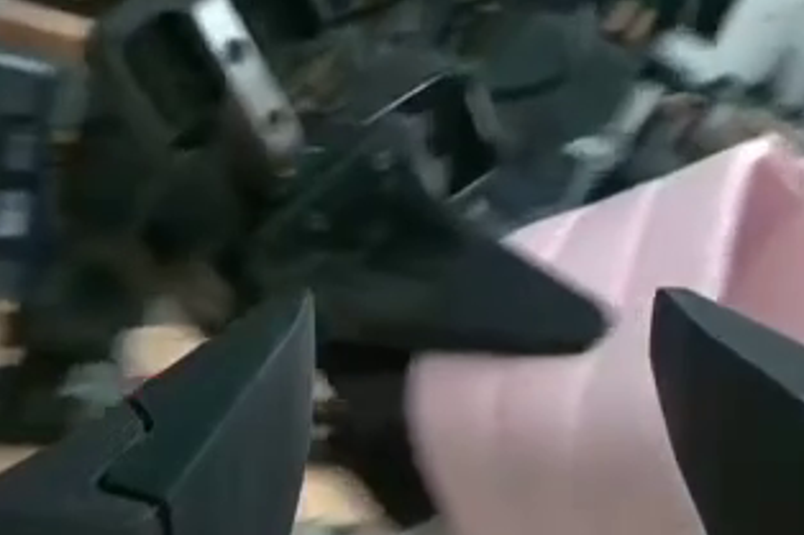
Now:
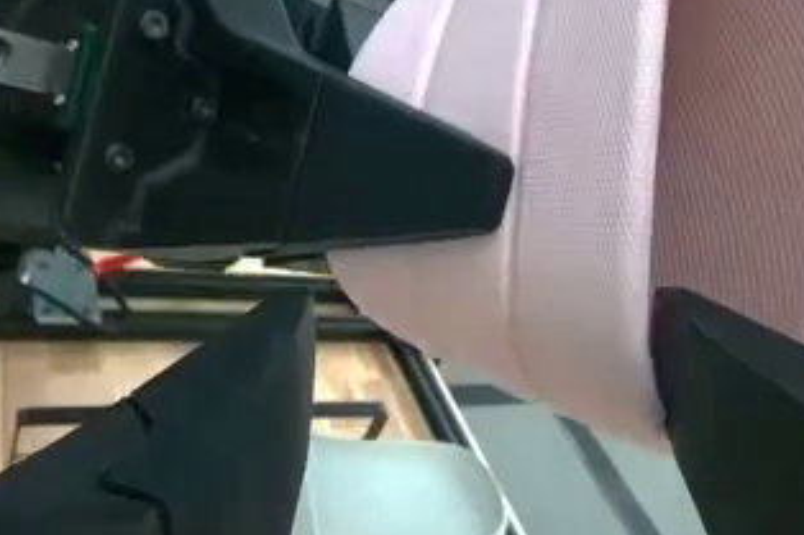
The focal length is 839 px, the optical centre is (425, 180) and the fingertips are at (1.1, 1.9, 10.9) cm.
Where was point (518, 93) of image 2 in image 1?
[616, 291]
